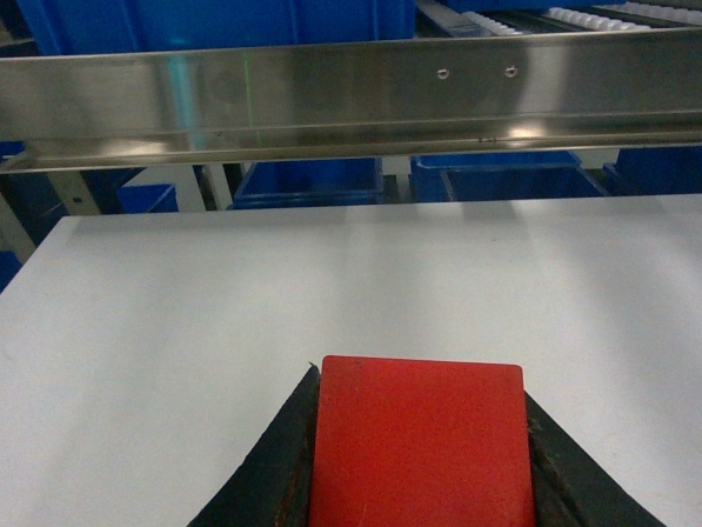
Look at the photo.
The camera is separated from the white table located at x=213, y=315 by 16.6 in.
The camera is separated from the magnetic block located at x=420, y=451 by 2.9 in.
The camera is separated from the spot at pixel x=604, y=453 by 11.9 in.
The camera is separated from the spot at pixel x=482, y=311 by 16.0 in.
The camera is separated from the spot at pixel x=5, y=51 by 18.6 in.
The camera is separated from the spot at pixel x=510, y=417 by 3.1 in.
